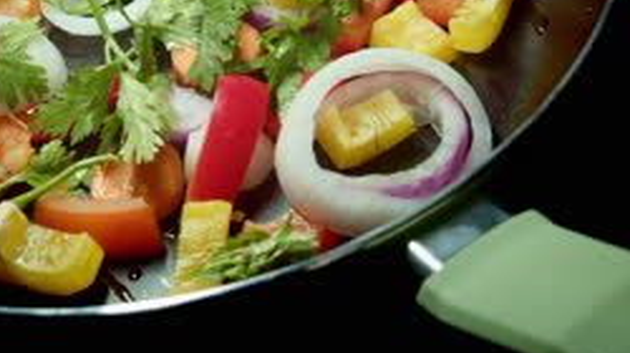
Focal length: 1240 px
**Question:** Roughly how far is the white onion ring at x=381, y=187 from the tomato slice at x=104, y=223 in the actual scene?
1. 7.9 cm
2. 2.0 cm
3. 1.0 cm
4. 4.0 cm
**Answer:** 1

**Question:** What depth does the camera see the white onion ring at x=381, y=187 at?
1. 7.0 cm
2. 33.7 cm
3. 3.2 cm
4. 15.4 cm
**Answer:** 2

**Question:** How far away does the tomato slice at x=104, y=223 sit from the point where this was shot?
1. 19.0 cm
2. 35.1 cm
**Answer:** 2

**Question:** Is it the case that point x=477, y=21 is closer to the camera than point x=459, y=255?
1. No
2. Yes
**Answer:** 1

**Question:** How far away from the viewer does the red bell pepper piece at x=230, y=137 sit?
1. 35.6 cm
2. 76.3 cm
3. 163.6 cm
4. 350.9 cm
**Answer:** 1

